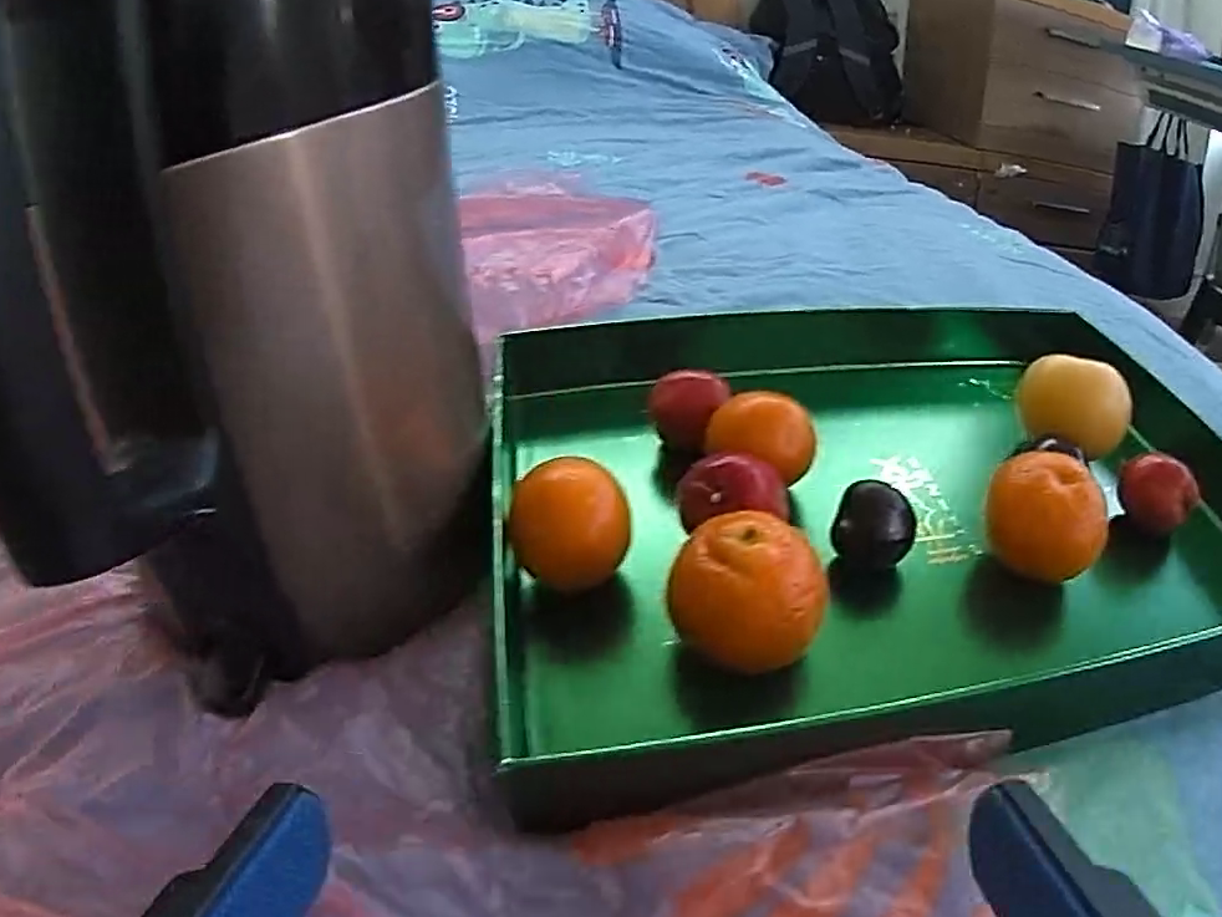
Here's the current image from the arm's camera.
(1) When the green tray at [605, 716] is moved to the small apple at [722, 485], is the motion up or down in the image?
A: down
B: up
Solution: B: up
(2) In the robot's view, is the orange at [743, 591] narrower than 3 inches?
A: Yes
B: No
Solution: A: Yes
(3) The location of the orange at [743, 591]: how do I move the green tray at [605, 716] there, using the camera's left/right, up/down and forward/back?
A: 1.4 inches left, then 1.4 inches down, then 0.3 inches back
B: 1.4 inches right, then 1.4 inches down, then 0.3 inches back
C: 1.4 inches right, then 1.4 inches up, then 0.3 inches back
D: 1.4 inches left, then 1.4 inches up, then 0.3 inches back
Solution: C: 1.4 inches right, then 1.4 inches up, then 0.3 inches back
